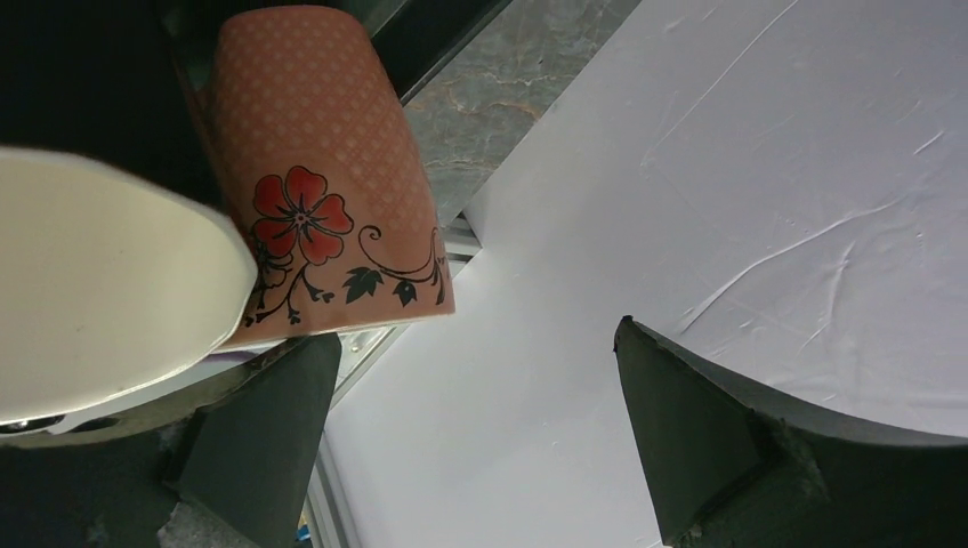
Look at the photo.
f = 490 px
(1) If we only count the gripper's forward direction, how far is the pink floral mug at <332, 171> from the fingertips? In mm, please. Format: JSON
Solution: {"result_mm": 26}
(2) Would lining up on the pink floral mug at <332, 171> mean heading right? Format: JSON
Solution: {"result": false}
